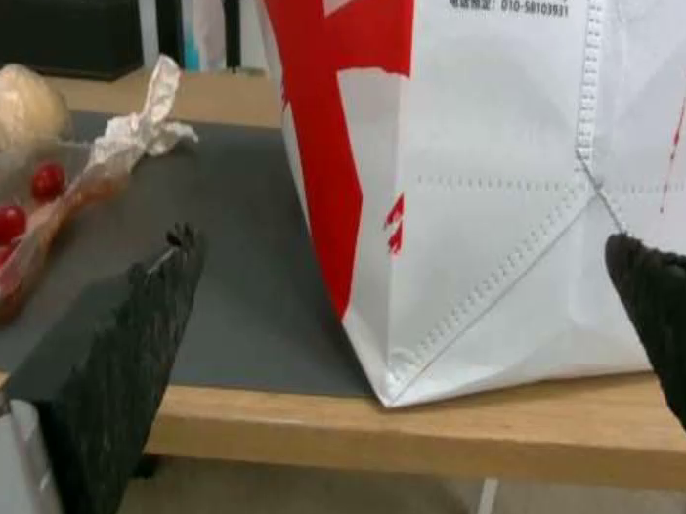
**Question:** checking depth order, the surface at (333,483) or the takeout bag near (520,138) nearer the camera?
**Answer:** the takeout bag near (520,138)

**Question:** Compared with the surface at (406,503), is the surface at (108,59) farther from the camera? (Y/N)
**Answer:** N

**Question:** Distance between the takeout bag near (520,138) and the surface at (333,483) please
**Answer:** approx. 1084 mm

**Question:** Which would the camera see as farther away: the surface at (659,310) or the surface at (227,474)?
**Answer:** the surface at (227,474)

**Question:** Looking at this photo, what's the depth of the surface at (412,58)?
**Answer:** approx. 225 mm

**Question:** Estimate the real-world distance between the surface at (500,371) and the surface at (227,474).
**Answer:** approx. 1067 mm

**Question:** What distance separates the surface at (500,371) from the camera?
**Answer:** approx. 288 mm

